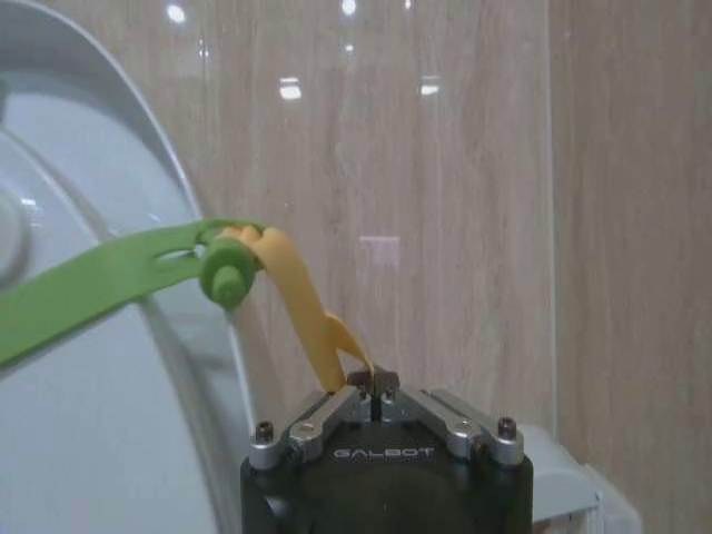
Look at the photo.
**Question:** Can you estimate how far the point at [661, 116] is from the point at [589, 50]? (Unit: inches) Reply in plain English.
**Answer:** About 5.8 inches apart.

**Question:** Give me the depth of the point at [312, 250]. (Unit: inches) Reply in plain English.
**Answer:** The depth is 18.7 inches.

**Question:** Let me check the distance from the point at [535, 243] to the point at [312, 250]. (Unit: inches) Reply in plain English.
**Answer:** Just about 11.3 inches.

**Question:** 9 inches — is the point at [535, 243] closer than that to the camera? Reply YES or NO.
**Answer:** NO

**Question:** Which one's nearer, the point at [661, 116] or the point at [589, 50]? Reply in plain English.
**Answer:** Closer: the point at [661, 116]

